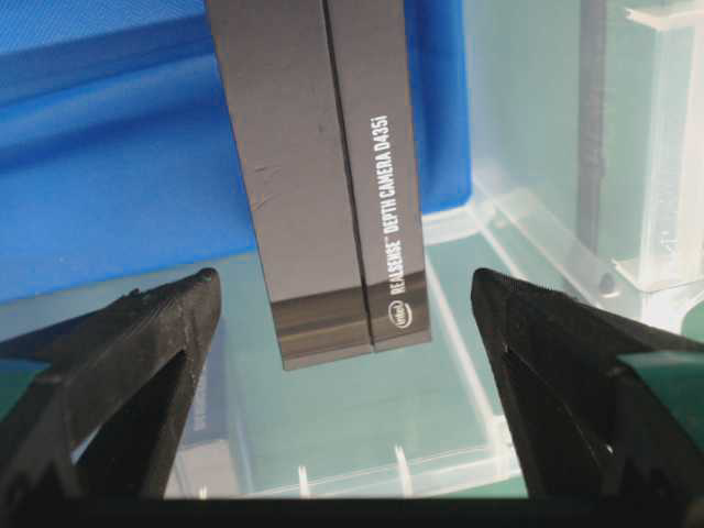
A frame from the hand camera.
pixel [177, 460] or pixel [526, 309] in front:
pixel [526, 309]
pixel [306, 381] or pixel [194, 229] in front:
pixel [306, 381]
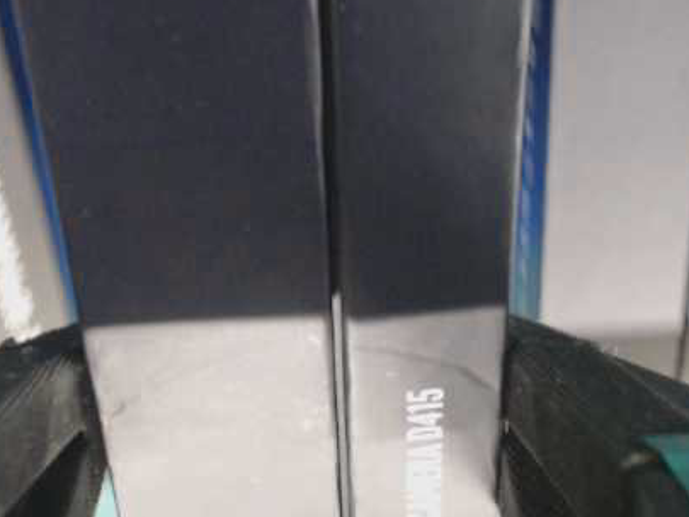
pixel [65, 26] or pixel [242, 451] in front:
pixel [65, 26]
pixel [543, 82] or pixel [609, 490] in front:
pixel [609, 490]
